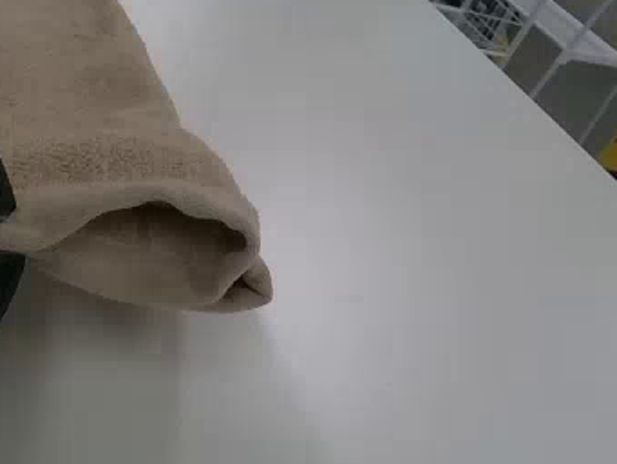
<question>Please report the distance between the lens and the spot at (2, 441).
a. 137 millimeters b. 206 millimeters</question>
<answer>b.</answer>
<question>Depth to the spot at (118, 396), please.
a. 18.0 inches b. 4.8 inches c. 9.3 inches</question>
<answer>c.</answer>
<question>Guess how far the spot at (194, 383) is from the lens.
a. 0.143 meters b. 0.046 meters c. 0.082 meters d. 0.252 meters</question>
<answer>d.</answer>
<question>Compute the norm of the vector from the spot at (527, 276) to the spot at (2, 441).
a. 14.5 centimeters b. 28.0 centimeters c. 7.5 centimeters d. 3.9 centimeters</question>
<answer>b.</answer>
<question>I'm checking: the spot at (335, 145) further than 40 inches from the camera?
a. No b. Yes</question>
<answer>a.</answer>
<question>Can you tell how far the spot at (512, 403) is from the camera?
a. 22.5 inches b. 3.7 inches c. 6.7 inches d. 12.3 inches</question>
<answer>d.</answer>
